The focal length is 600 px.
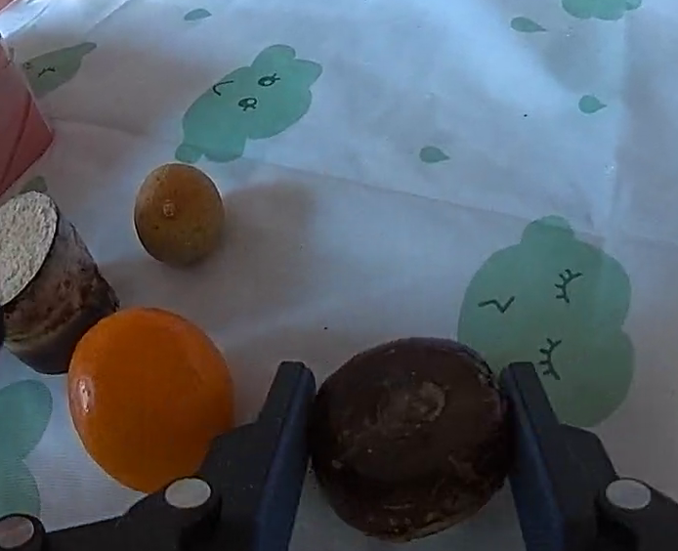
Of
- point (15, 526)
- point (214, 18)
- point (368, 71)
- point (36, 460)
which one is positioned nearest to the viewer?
point (15, 526)

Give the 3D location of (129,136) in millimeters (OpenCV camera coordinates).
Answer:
(-78, -49, 206)

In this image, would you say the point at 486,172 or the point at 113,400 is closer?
the point at 113,400

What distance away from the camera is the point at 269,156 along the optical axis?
7.35 inches

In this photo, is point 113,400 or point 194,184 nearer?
point 113,400

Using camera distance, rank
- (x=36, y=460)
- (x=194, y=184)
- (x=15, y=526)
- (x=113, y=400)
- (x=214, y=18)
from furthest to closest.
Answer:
(x=214, y=18) > (x=194, y=184) > (x=36, y=460) > (x=113, y=400) > (x=15, y=526)

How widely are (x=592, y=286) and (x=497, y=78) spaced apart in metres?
0.089

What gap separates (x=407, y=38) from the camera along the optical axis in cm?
21.6

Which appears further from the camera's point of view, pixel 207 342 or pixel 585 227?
pixel 585 227

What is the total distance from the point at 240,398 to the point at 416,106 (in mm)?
111

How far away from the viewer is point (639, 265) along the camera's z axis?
142 mm

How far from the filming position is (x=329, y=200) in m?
0.173

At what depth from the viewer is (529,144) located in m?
0.174

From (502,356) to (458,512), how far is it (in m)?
0.047

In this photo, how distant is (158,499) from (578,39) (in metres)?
0.209

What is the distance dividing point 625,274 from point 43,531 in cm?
14.0

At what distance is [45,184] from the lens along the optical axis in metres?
0.200

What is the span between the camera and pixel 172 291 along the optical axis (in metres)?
0.161

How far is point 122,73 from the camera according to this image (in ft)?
0.768

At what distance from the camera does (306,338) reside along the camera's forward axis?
0.147 m

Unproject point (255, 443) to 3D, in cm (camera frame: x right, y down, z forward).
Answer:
(-1.4, 2.8, 9.5)

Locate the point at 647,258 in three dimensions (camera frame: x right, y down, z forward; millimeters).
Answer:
(80, -3, 143)

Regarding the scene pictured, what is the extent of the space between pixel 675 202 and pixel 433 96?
87 mm
